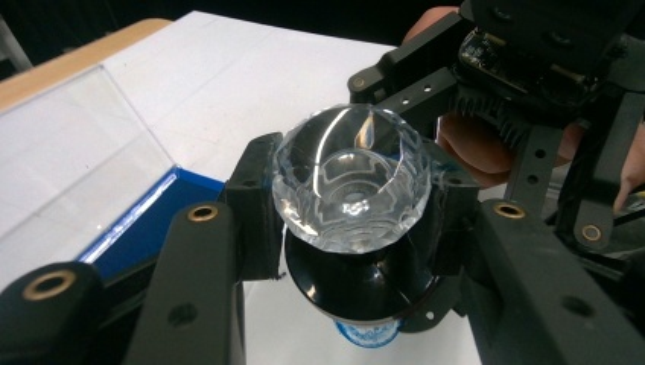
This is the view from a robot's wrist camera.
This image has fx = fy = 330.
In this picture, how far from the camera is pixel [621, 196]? It's 11.2 cm away.
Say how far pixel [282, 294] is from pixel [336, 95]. Straight line: 24.2 cm.
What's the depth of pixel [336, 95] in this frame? The camera is 37.2 cm from pixel [336, 95].
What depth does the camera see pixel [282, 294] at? Somewhere near 20.2 cm.
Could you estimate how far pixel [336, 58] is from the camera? Roughly 43.8 cm.
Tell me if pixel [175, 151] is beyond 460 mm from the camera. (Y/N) N
